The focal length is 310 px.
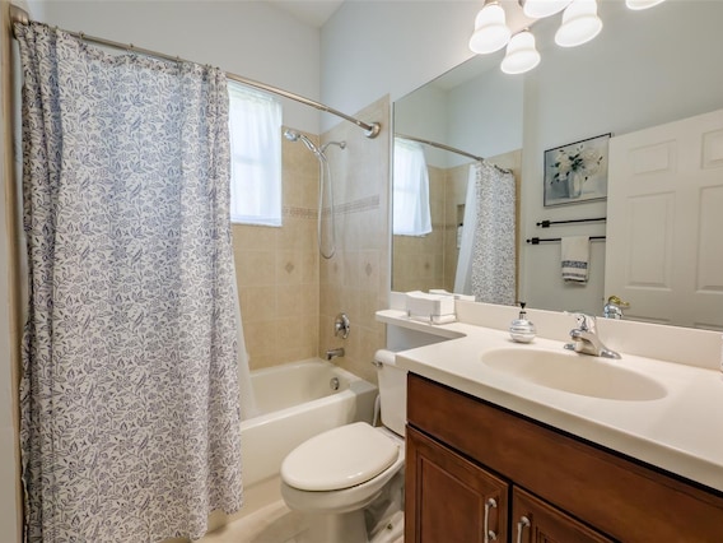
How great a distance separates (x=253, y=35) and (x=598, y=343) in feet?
8.34

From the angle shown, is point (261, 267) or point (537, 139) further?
point (261, 267)

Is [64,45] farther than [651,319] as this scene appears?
Yes

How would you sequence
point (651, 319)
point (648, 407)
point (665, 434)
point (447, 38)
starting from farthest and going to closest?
point (447, 38) > point (651, 319) > point (648, 407) > point (665, 434)

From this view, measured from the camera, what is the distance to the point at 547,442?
579mm

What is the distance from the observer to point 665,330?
2.66 ft

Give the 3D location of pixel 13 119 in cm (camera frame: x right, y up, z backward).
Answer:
(-107, 47, -99)

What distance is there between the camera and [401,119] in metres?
1.62

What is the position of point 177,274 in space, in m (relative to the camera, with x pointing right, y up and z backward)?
(-0.71, -0.01, -1.21)

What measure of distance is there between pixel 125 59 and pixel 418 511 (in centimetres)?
179

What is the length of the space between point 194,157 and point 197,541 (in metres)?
1.60

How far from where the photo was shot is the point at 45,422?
39.5 inches

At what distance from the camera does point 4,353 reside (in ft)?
2.98

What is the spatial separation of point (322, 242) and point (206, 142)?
1.16 metres

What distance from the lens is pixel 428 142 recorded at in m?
1.52

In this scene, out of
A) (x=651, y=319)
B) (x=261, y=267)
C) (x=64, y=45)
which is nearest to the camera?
(x=651, y=319)

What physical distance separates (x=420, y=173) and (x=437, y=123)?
24 cm

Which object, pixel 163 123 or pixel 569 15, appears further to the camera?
pixel 163 123

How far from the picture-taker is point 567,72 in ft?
3.36

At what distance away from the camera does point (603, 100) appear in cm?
94

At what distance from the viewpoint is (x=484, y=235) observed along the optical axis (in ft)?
4.33

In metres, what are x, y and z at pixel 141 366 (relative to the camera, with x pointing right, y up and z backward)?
(-0.81, -0.35, -1.16)

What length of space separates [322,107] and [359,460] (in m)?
1.73
